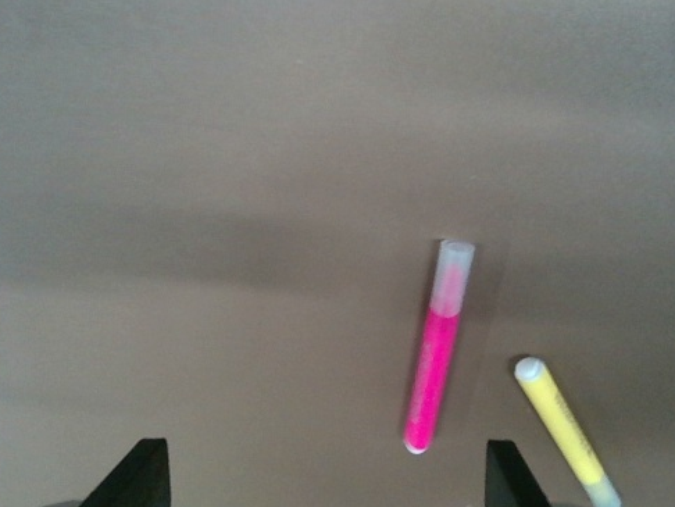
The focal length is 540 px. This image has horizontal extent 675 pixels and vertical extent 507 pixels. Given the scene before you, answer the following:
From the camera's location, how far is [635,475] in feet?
1.03

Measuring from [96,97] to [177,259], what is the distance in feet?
0.27

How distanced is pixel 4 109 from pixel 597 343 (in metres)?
0.31

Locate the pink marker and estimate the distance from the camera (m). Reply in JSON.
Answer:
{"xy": [436, 349], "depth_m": 0.271}

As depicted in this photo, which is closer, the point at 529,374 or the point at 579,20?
the point at 579,20

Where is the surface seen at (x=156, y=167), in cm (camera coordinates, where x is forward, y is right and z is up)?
(25.2, -8.3, 3.9)

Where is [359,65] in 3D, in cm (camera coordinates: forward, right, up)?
(22.3, 0.9, 7.7)

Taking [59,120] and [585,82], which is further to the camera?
[59,120]

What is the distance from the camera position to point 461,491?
332 mm

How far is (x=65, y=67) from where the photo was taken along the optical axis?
0.770 feet

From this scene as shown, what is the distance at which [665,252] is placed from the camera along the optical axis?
0.25 metres

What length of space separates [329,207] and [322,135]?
1.34 inches

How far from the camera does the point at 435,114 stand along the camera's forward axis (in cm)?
22.9

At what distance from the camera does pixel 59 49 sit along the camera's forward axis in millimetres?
231

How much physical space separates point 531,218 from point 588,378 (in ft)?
0.34

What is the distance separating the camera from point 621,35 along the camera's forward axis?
0.683 feet

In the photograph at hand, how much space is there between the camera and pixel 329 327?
0.28 metres

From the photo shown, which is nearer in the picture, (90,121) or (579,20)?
(579,20)
